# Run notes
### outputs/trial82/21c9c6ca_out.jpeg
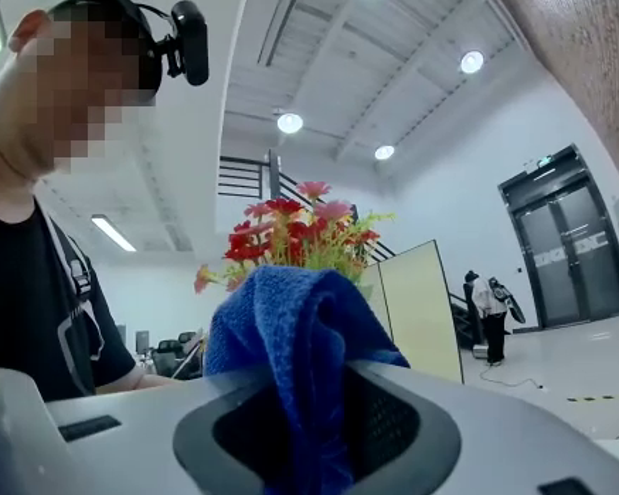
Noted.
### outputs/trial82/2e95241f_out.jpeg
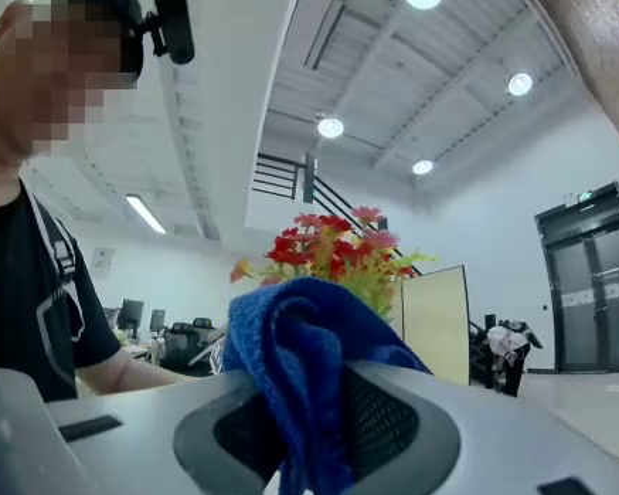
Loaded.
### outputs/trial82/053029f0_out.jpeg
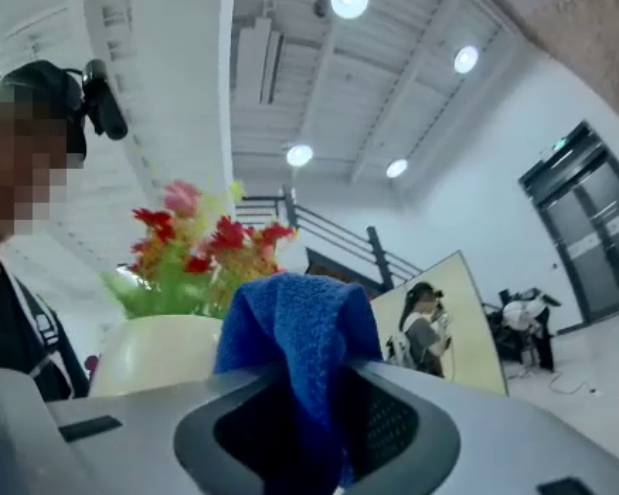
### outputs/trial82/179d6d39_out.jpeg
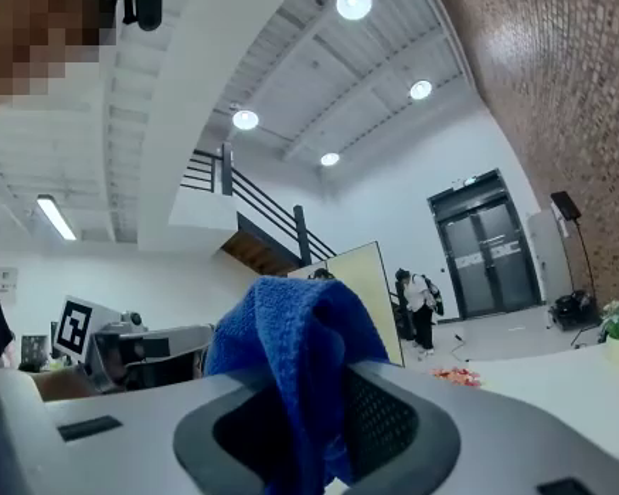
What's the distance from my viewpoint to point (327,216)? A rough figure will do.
7.1 m
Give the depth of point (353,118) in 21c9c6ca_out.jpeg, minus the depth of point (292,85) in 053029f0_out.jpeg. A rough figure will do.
1.3 m
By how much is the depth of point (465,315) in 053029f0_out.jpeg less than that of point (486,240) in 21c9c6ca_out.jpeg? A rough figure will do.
2.2 m
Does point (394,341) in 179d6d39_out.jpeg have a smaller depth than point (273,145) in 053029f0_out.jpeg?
Yes
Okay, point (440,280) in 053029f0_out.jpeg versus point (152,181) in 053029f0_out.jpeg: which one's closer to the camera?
Point (152,181) in 053029f0_out.jpeg
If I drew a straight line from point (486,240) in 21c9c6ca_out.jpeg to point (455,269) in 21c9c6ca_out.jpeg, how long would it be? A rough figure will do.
1.0 m
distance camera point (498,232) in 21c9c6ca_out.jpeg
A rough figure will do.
3.8 m
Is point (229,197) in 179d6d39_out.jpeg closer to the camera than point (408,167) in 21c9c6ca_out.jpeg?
Yes
